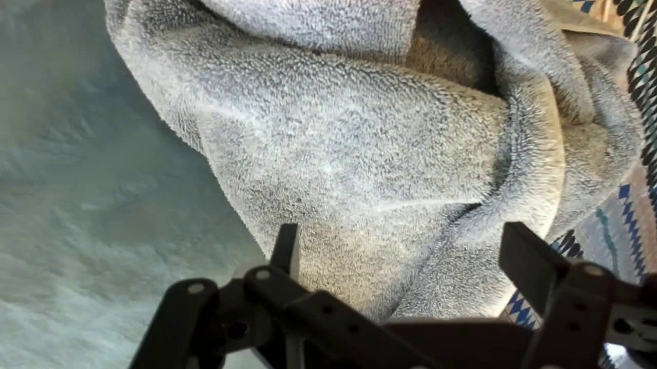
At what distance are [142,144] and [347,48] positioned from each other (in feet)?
0.460

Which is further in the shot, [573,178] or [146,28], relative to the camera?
[573,178]

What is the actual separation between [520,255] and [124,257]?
234 mm

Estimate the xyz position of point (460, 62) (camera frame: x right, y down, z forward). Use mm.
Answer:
(98, -95, 286)

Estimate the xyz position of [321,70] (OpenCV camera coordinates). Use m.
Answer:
(-0.005, -0.061, 0.196)

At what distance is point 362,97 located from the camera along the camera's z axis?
20.6 centimetres

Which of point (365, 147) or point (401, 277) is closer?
point (365, 147)

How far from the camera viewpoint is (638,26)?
60.1cm

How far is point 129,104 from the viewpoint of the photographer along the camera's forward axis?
0.226 meters

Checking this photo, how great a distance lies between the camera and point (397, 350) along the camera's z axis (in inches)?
2.96

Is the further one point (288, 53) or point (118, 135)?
point (118, 135)

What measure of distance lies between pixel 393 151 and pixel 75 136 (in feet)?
0.609

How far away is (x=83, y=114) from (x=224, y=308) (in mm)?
172

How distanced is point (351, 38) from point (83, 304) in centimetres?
23.4

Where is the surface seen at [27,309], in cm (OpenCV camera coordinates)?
(-18.3, 7.4, 22.7)

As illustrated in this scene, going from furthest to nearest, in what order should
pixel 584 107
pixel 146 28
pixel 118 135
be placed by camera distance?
1. pixel 584 107
2. pixel 118 135
3. pixel 146 28

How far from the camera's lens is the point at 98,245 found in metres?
0.238

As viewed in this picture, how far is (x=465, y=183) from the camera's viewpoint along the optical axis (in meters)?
0.237

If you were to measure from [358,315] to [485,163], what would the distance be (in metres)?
0.180

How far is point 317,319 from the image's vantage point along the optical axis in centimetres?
8.8

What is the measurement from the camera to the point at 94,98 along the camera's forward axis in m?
0.217

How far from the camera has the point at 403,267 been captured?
27.6cm

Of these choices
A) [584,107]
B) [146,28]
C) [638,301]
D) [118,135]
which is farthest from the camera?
[584,107]
